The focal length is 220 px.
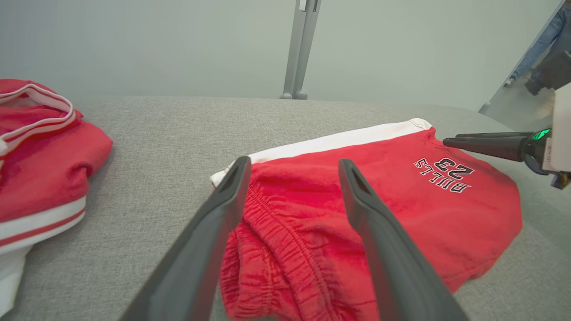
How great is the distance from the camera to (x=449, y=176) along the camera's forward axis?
24.3 centimetres

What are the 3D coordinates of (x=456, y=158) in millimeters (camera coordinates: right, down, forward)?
(220, 6, 272)

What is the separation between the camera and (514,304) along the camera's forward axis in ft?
0.49

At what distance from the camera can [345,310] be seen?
113mm

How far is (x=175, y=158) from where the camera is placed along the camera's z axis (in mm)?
202

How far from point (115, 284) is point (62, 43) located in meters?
0.59

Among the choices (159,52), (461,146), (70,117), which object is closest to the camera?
(70,117)

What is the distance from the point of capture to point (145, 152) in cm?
20.3

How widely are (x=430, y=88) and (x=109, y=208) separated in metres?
0.97

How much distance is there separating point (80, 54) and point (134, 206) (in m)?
0.53

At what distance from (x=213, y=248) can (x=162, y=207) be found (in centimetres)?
11.9

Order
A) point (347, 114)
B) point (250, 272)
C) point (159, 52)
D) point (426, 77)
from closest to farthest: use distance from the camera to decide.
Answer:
point (250, 272)
point (347, 114)
point (159, 52)
point (426, 77)

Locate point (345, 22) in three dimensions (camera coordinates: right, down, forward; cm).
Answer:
(16.5, -35.0, 57.4)

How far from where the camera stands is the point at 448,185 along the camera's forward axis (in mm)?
230

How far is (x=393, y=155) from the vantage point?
0.26m

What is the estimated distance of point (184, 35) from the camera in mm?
496

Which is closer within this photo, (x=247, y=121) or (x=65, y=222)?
(x=65, y=222)

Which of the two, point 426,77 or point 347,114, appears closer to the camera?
point 347,114

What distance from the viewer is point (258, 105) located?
0.33 meters

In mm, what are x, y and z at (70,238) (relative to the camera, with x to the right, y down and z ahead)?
(-138, 55, 134)

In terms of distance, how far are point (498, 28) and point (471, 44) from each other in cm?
11.1

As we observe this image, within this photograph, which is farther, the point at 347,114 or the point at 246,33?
the point at 246,33

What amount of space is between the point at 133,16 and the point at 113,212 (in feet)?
1.60
